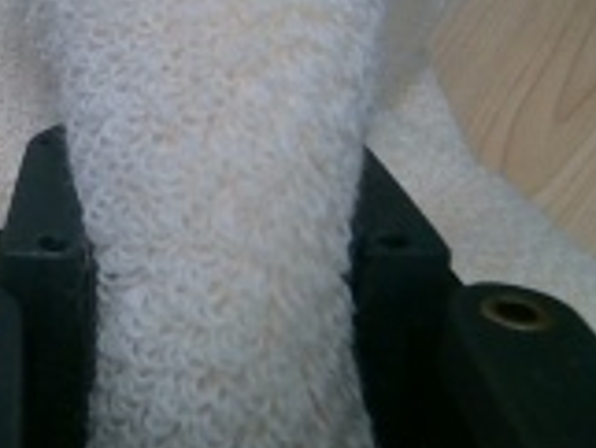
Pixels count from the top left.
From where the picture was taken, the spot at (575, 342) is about 7.6 centimeters away.
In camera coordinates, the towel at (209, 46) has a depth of 8.2 centimeters.
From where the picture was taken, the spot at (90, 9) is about 8.5 centimeters away.
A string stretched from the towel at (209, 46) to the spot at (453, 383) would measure 3.9 centimeters.
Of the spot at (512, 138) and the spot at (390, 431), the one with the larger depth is the spot at (512, 138).
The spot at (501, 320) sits 7.9 centimeters from the camera.
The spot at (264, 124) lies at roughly 8.1 centimeters from the camera.
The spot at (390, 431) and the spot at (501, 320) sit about 1.6 centimeters from each other.
